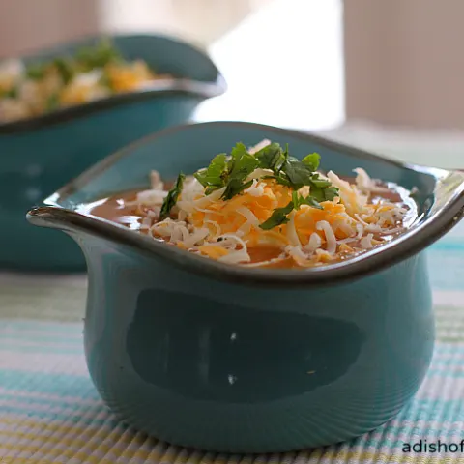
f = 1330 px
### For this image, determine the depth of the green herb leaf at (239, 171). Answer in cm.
41.6cm.

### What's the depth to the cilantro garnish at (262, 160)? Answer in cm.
42.3cm.

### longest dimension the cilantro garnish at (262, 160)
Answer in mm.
50mm.

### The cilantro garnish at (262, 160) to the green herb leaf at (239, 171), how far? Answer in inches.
0.4in.

